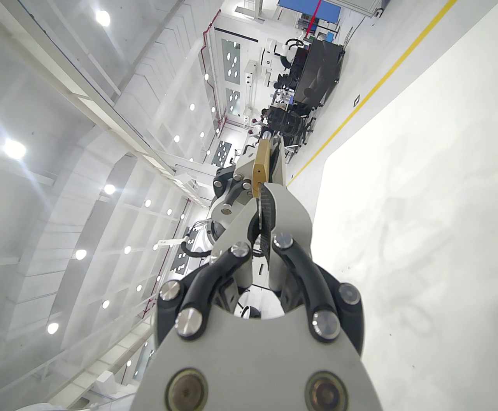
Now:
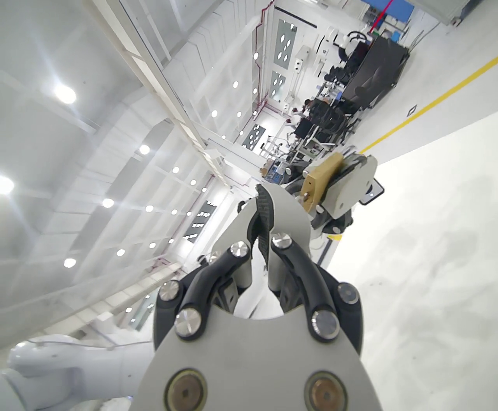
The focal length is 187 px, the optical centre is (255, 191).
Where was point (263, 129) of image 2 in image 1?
[229, 144]
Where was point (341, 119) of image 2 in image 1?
[298, 121]
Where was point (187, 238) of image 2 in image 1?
[175, 271]
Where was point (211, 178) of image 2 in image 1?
[187, 203]
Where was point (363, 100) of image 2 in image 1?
[313, 100]
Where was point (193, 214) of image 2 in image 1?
[176, 244]
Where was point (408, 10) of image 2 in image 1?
[336, 11]
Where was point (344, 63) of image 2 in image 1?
[288, 69]
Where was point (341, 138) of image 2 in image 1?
[302, 138]
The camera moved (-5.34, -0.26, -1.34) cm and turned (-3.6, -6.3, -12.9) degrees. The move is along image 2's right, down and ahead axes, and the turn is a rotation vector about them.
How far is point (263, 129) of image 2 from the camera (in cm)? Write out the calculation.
Same point in image 1: (229, 144)
Lens distortion: small
Without the rotation = (229, 144) rotated by (3.6, 6.3, 12.9) degrees = (262, 129)
Parallax in x = 262 − 263 = -1 px, too small to triangulate
Estimated depth ≈ 682.9 cm
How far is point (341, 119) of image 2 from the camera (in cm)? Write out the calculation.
Same point in image 1: (298, 121)
Lens distortion: small
Without the rotation = (298, 121) rotated by (3.6, 6.3, 12.9) degrees = (339, 119)
Parallax in x = 339 − 341 = -2 px, too small to triangulate
Estimated depth ≈ 396.8 cm
